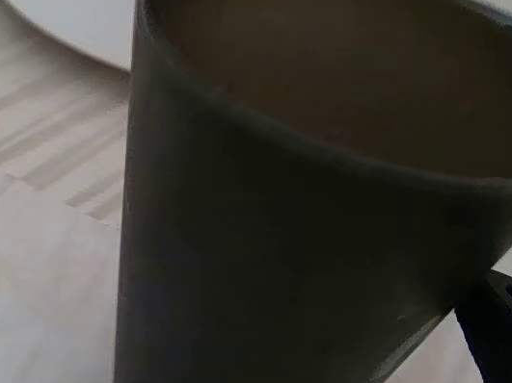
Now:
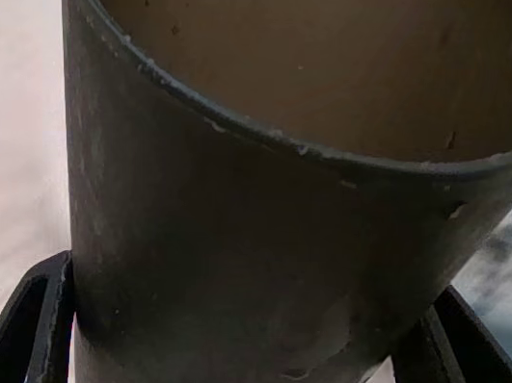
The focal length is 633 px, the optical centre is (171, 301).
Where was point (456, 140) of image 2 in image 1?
moved
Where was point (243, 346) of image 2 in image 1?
on the gripper
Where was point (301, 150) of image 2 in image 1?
on the gripper
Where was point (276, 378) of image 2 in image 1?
on the gripper
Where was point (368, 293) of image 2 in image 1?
on the gripper
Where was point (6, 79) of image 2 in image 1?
out of view
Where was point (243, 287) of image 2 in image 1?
on the gripper
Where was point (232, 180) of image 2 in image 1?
on the gripper
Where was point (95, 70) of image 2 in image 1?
on the gripper
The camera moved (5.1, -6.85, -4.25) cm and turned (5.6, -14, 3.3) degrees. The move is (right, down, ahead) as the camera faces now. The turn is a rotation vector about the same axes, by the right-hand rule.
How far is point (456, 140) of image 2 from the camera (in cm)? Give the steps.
In image 1: it moved, so can't triangulate
Estimated depth ≈ 11.8 cm
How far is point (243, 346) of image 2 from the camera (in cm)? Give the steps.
In image 1: it moves with the camera, so can't triangulate
Estimated depth ≈ 10.6 cm
